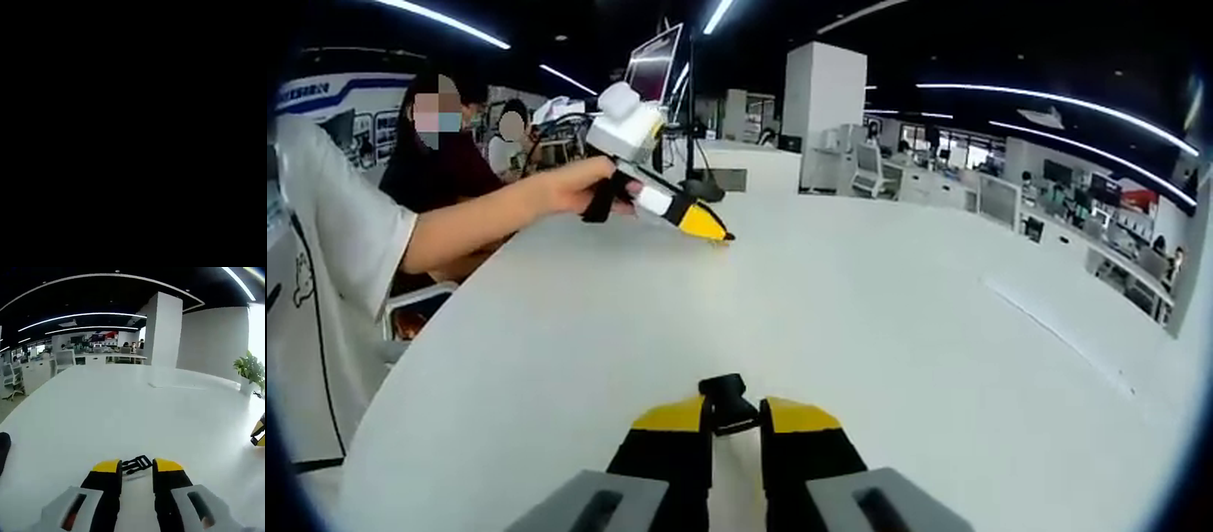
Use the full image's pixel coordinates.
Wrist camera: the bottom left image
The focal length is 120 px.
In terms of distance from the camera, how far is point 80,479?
9.9cm

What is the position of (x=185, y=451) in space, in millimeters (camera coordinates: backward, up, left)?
(-150, -77, -80)

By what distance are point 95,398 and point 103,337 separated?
5.312 meters

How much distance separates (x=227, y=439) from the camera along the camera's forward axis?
169 millimetres

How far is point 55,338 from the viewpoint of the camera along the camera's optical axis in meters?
4.376

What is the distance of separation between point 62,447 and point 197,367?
3372 millimetres

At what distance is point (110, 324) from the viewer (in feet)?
15.087

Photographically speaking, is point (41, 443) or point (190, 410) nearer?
point (41, 443)

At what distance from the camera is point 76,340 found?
4.548 m

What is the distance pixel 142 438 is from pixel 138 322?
5.807 metres

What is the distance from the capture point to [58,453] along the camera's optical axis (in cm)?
12.5

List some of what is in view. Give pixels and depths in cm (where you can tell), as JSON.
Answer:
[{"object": "white table", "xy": [117, 410], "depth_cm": 24.6}, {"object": "potted plant", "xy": [252, 370]}]

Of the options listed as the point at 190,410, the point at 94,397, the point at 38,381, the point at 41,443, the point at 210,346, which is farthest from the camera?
the point at 210,346

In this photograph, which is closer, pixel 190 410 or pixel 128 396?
pixel 190 410

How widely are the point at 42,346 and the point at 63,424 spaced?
687.1 cm

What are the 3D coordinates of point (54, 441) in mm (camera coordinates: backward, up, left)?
(-143, -63, 121)

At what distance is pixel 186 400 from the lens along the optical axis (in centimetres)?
33.3

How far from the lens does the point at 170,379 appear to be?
1.845 feet
